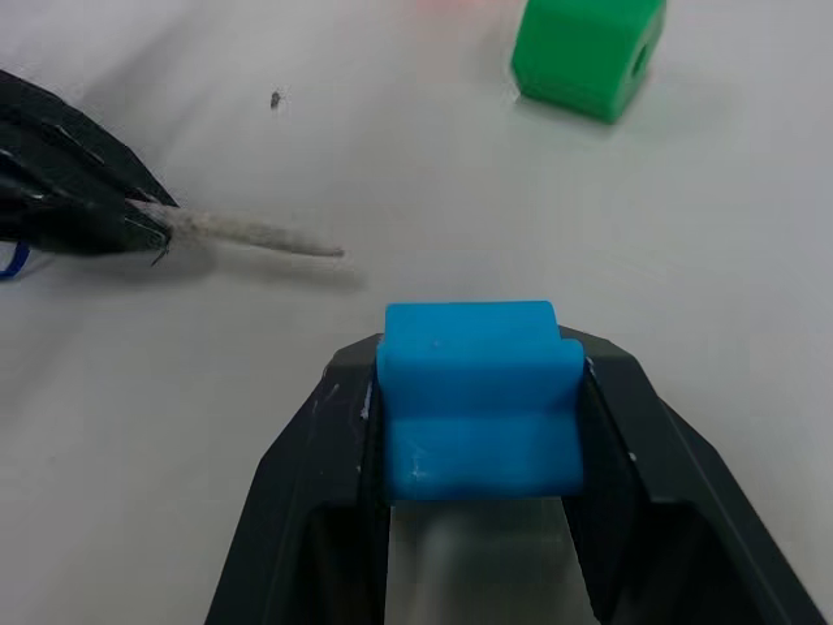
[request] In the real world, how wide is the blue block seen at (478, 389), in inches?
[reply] 1.1in, roughly.
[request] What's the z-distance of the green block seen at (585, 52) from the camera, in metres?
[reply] It's 0.128m away.
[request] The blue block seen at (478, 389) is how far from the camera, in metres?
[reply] Maybe 0.073m.
